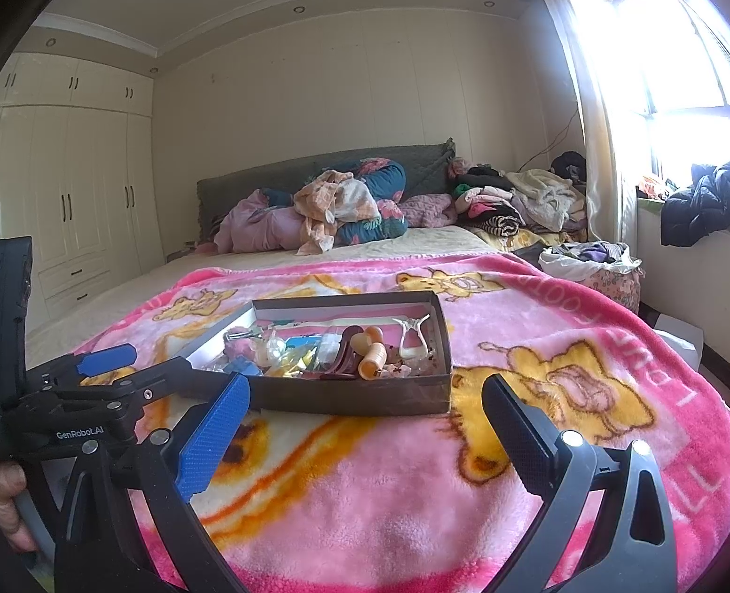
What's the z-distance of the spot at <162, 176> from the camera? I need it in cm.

224.9 cm.

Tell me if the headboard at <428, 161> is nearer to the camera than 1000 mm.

No.

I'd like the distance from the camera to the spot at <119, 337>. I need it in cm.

42.6 cm.

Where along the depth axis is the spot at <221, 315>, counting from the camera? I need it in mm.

518 mm.

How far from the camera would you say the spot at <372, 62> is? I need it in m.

1.842 m.

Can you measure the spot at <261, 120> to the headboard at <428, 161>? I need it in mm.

1484 mm.

